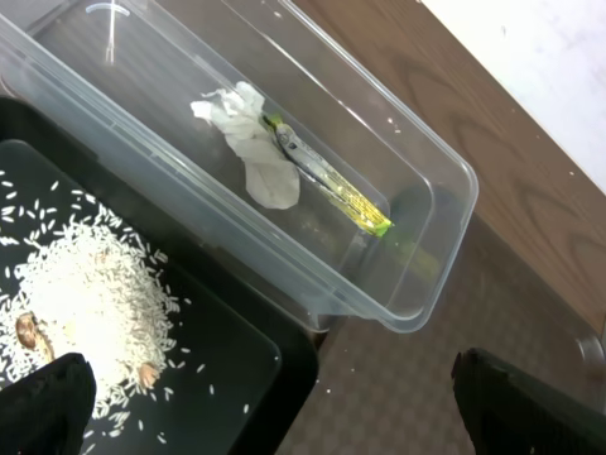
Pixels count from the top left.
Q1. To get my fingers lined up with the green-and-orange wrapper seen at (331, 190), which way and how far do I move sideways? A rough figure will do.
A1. right: 5 cm

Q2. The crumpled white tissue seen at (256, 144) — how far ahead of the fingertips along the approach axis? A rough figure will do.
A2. roughly 22 cm

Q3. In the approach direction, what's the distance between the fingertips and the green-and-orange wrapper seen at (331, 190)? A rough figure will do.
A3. roughly 22 cm

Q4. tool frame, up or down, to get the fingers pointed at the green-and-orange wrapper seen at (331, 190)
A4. down

